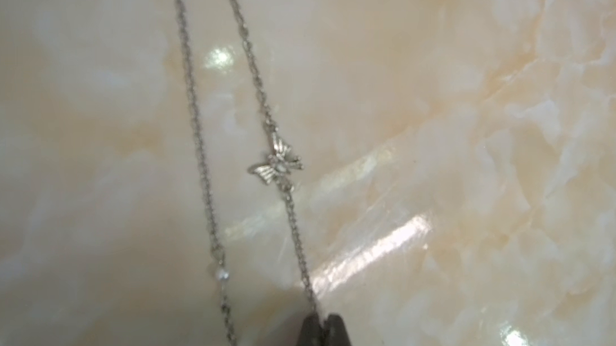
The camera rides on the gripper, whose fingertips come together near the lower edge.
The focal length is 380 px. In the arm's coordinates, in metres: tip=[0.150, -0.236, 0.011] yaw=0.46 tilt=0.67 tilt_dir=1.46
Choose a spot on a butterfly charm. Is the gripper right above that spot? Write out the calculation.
Butterfly charm: pixel (275, 162)
Where the gripper would land: (318, 330)
Gap right in the picture ≈ -0.012 m
Gap up in the picture ≈ 0.042 m
Picture right, in the arm's axes = (cos(yaw), sin(yaw)) = (cos(0.46), sin(0.46)) = (0.896, 0.444)
Picture up, in the arm's axes = (-sin(yaw), cos(yaw)) = (-0.444, 0.896)
Move = gap right · picture right + gap up · picture up = -0.012 · (0.896, 0.444) + 0.042 · (-0.444, 0.896) = (-0.029, 0.032) m
Goal = tip + move = (0.150, -0.236) + (-0.029, 0.032) = (0.121, -0.204) m
Distance to move = √((-0.029)² + 0.032²) = 0.043 m
Lined up (within 0.02 m)? 0.043 ≥ 0.02, so no
